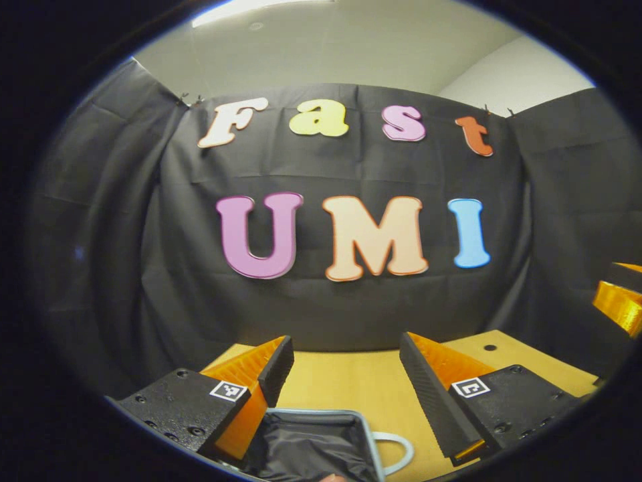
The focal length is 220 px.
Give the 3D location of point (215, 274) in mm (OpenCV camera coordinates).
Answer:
(-421, 148, 769)

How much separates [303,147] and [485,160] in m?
0.84

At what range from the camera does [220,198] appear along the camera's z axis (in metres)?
0.76

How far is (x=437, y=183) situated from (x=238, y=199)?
2.553 ft

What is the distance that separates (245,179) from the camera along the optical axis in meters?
0.76

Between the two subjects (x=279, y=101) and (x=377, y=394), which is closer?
(x=377, y=394)

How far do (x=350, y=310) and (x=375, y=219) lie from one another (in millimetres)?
384

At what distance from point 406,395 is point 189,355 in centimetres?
92.4

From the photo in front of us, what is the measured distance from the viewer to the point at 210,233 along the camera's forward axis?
76.1 cm

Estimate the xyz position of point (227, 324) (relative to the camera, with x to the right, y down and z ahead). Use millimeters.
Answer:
(-411, 397, 791)

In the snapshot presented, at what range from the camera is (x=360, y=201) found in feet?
2.44

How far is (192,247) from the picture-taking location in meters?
0.76

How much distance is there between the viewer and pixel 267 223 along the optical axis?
748mm

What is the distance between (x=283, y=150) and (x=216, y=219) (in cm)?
39.7

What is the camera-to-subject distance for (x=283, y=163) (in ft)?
2.50

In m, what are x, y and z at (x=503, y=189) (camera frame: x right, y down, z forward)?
(0.839, -0.281, 0.698)

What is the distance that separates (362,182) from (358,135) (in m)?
0.24

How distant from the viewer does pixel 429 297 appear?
71.6 centimetres

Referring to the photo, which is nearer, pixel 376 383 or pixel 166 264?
pixel 376 383

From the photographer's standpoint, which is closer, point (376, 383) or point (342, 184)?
point (376, 383)

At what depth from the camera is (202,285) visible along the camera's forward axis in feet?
2.56
